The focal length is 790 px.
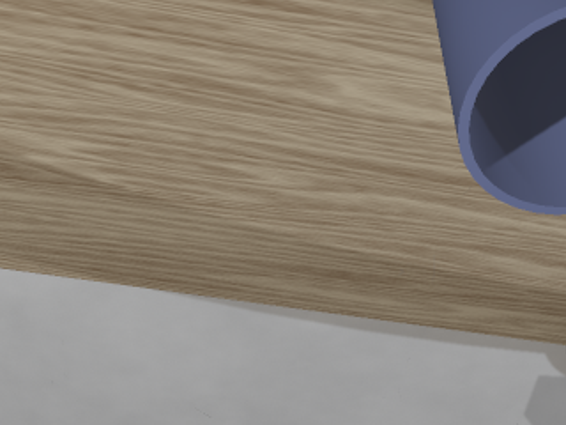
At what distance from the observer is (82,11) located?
30.6cm

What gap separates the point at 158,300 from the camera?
417 millimetres

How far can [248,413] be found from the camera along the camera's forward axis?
0.481m

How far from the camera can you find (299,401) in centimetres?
47.5

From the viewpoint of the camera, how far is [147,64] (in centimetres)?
32.3

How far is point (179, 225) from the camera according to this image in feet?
1.251

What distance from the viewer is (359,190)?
0.370 meters

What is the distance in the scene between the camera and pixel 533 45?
0.291m

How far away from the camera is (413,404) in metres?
0.479
